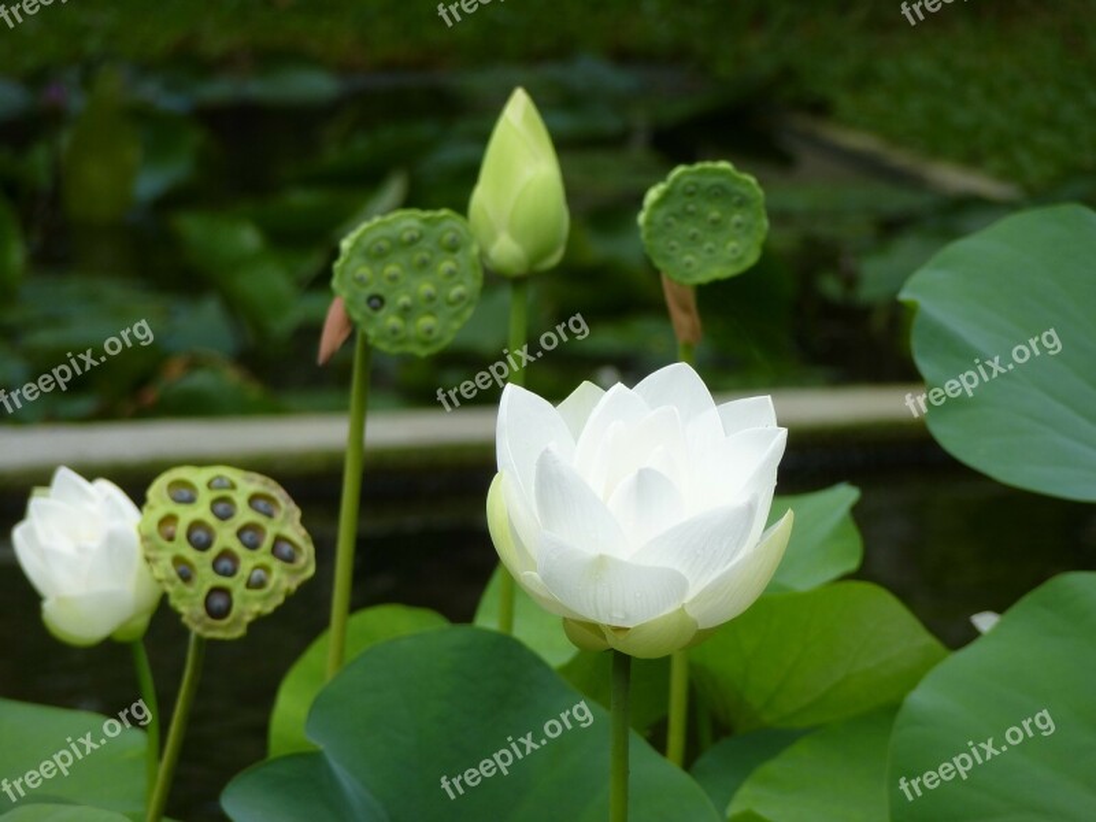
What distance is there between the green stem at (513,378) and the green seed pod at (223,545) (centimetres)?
roughly 23.4 cm

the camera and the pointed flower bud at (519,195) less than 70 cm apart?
no

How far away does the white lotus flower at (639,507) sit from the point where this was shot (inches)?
roughly 50.1 in

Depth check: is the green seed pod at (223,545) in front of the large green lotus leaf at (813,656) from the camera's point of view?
yes

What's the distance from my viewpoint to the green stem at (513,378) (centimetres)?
roughly 156.5 cm

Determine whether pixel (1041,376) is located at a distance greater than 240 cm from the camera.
no

